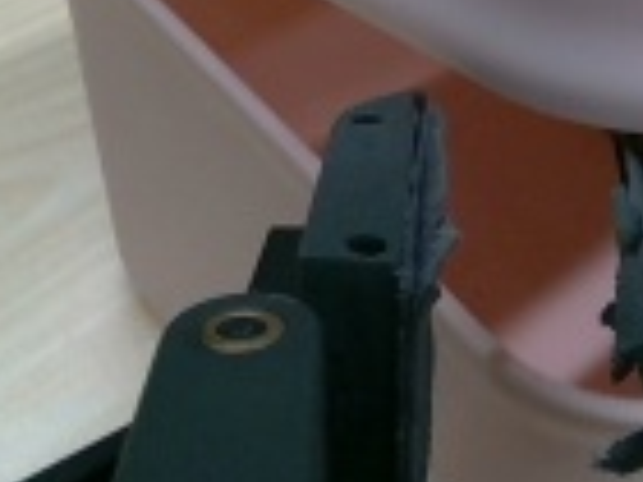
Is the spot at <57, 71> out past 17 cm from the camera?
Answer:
yes
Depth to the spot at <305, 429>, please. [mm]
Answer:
The camera sees the spot at <305, 429> at a depth of 63 mm.
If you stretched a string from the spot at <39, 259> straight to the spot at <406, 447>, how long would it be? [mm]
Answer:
The vector from the spot at <39, 259> to the spot at <406, 447> has a length of 220 mm.
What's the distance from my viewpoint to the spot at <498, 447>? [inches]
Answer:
The range from the camera to the spot at <498, 447> is 5.4 in.
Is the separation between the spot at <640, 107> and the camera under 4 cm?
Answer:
no
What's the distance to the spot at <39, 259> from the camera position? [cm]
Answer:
From the viewpoint of this photo, the spot at <39, 259> is 28.4 cm away.
